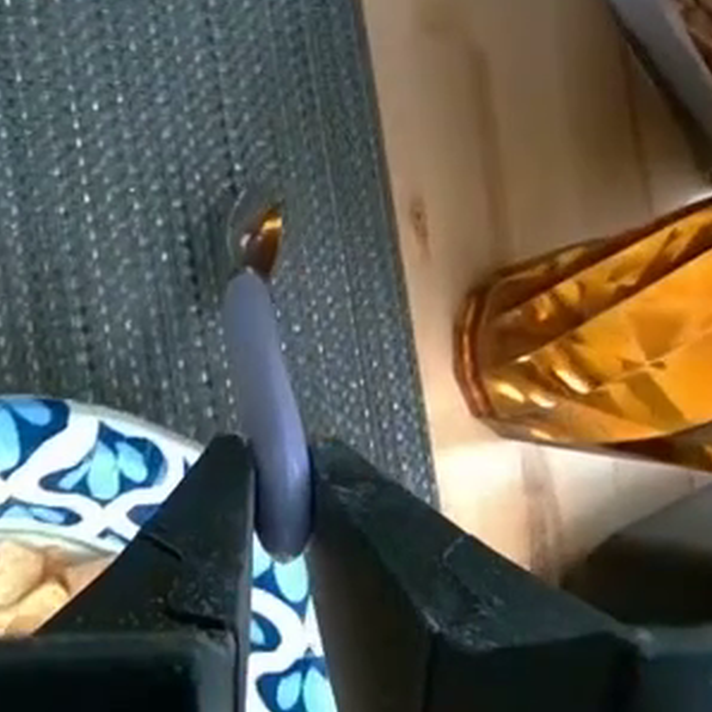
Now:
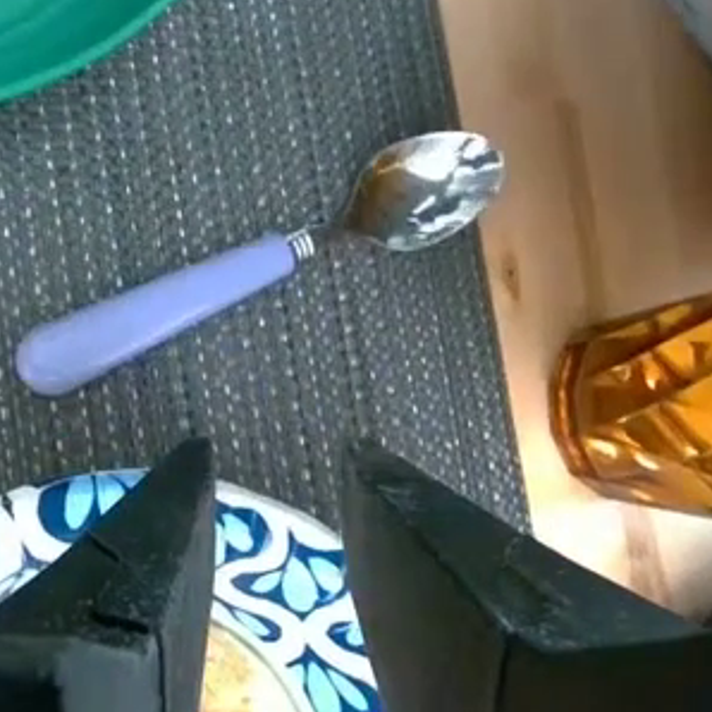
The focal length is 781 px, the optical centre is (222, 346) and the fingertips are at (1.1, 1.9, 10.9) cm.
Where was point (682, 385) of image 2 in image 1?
[575, 324]
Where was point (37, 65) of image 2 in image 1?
out of view
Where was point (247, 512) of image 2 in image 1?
[141, 442]
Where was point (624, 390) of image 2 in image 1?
[523, 331]
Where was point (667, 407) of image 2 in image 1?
[561, 346]
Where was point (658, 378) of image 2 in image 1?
[549, 313]
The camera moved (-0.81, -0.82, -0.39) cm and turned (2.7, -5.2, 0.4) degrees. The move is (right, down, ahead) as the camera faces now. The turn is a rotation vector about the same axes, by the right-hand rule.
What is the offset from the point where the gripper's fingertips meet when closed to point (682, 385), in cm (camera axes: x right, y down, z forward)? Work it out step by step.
In image 1: (575, 324)
Lens distortion: small
Without the rotation = (575, 324) rotated by (-2.7, 5.2, -0.4) degrees = (664, 358)
Disparity in y = 358 - 385 = -27 px
Pixels from centre = 358 - 346 = 12 px
Depth = (focal length * move down - pixels from centre * move ahead) / disparity = (781 * (-0.82) - 12 * (-0.39)) / (-27) = (-640.42 - (-4.68)) / (-27) = -635.74 / (-27) = 23.5 cm
Right of the camera: about 14.0 cm
Down from the camera: about 1.2 cm
Offset = (right, down, depth) - fingertips = (14.0, 1.2, 23.5) - (1.1, 1.9, 10.9) = (12.9, -0.7, 12.6) cm
Would closing now pinch that exact spot? no
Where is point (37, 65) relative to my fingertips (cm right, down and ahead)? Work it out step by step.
In image 1: out of view, so can't triangulate
Depth: about 18.1 cm
Right of the camera = (x - centre x) * depth / focal length = (37 - 222) * 18.1 / 781 = -4.3 cm
Down from the camera = (y - centre y) * depth / focal length = (65 - 346) * 18.1 / 781 = -6.5 cm
Offset = (right, down, depth) - fingertips = (-4.3, -6.5, 18.1) - (1.1, 1.9, 10.9) = (-5.4, -8.4, 7.2) cm
Would closing now pinch that exact spot? no
